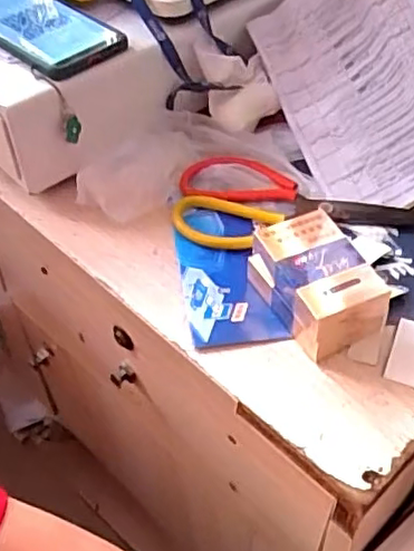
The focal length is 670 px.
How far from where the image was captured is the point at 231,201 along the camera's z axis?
540mm

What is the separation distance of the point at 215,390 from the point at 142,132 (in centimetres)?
22.8

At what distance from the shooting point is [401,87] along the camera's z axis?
20.39 inches

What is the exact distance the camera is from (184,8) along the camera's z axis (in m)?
0.549

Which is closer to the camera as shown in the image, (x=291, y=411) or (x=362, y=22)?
(x=291, y=411)

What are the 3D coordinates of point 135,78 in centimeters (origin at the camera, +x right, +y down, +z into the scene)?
(-5.7, -15.9, 54.2)

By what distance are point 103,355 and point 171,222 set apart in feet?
0.450

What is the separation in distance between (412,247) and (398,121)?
0.339ft

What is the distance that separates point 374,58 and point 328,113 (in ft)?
0.185

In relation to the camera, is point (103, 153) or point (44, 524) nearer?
point (44, 524)

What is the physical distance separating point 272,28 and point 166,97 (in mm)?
114

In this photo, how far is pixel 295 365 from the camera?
1.442ft

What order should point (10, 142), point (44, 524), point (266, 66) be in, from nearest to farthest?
1. point (44, 524)
2. point (10, 142)
3. point (266, 66)

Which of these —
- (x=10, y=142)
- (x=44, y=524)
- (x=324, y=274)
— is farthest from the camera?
(x=10, y=142)

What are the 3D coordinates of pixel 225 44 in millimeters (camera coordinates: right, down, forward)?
(16, -198, 569)

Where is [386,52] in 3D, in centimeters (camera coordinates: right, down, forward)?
(14.3, -17.7, 52.0)

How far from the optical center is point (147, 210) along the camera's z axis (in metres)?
0.530

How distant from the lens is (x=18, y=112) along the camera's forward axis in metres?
0.503

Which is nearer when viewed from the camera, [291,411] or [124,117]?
[291,411]

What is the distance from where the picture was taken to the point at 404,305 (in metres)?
0.471

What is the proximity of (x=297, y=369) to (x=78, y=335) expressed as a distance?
0.243 metres

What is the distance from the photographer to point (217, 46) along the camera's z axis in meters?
0.568

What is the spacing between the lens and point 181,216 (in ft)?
1.743
